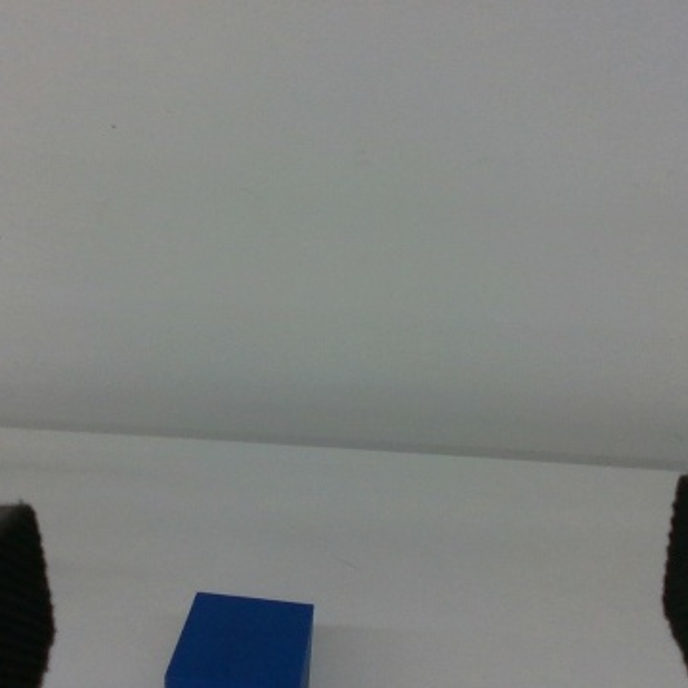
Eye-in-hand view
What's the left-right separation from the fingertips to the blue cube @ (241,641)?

left 1.7 inches

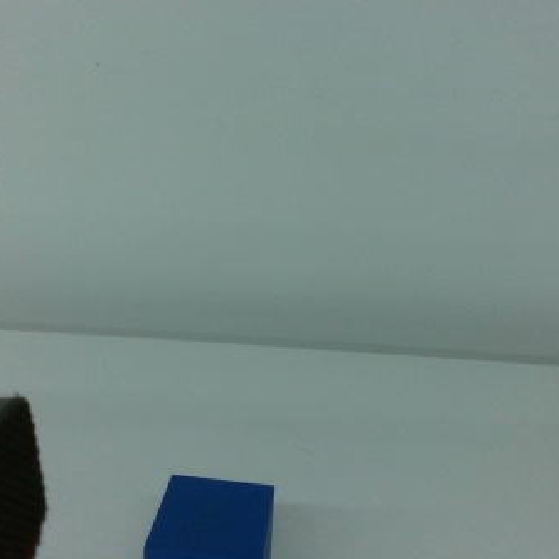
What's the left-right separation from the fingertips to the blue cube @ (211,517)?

left 1.7 inches

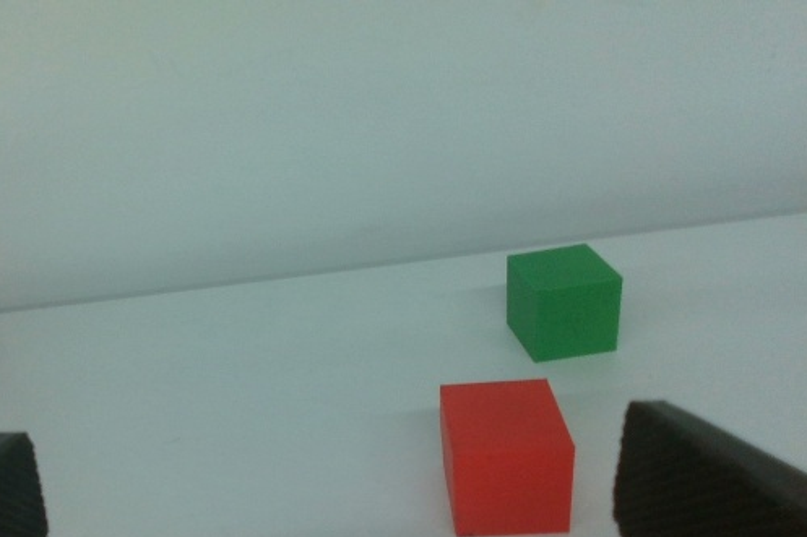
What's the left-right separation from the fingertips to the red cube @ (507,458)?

right 3.2 inches

